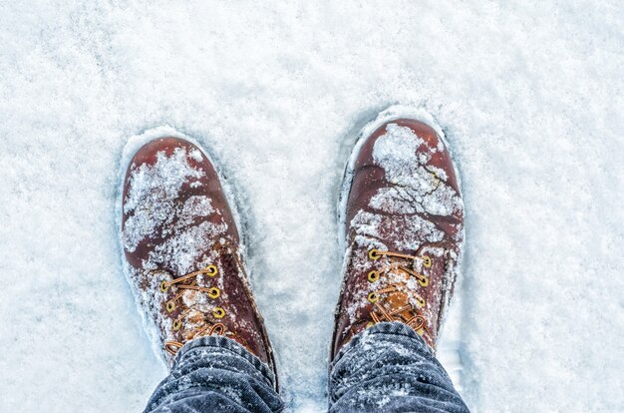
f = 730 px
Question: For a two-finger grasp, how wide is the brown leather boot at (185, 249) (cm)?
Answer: 11.2 centimetres

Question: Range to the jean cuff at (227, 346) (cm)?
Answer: 65.1 centimetres

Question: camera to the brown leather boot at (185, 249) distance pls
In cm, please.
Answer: 70.5 centimetres

